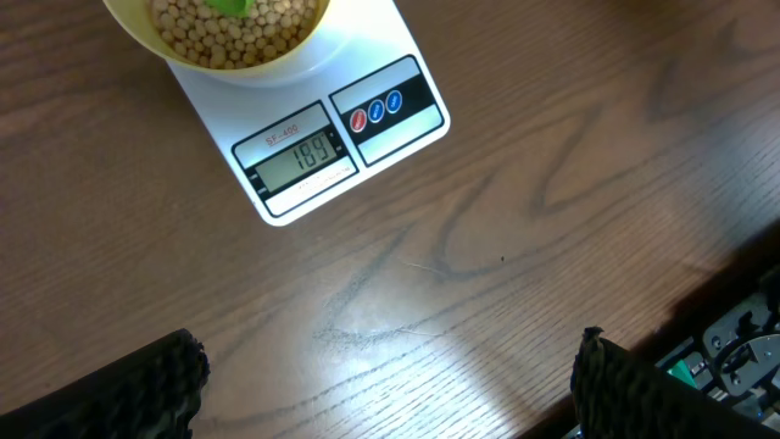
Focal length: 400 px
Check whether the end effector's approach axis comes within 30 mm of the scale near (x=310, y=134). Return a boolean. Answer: false
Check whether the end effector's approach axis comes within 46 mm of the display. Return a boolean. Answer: false
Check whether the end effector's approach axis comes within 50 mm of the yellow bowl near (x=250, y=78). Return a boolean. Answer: false
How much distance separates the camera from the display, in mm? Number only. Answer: 270
